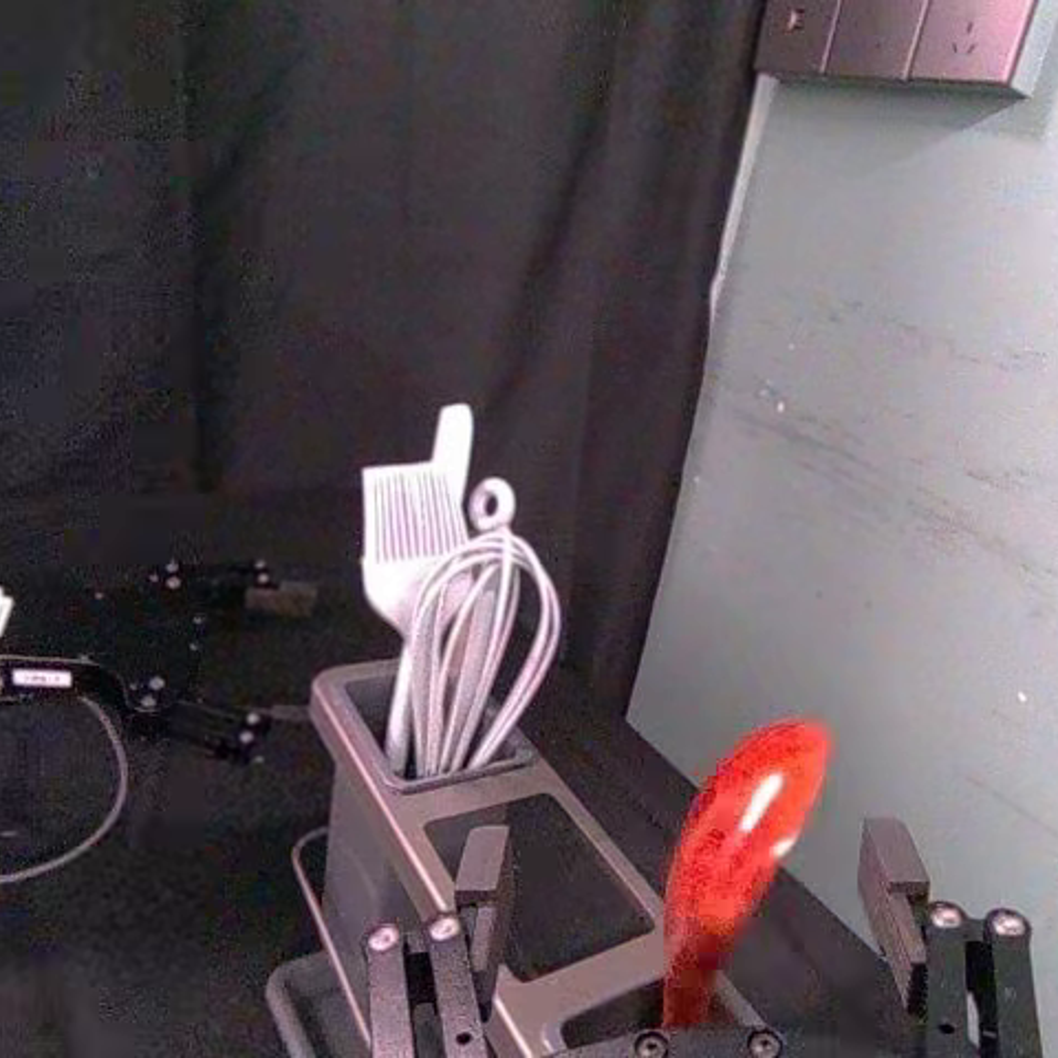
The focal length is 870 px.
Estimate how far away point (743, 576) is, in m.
0.917
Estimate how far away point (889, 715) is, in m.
0.794
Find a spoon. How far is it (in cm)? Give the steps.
Location: (735, 856)
Endpoints: (679, 842), (767, 887)
Apparent size = sqrt((767 - 679)^2 + (887 - 842)^2) = 99 px
Actual size: about 2.3 cm
Depth = focal length * actual size / apparent size = 870 * 2.3 / 99 = 20.2 cm
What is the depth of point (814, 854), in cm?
87.5
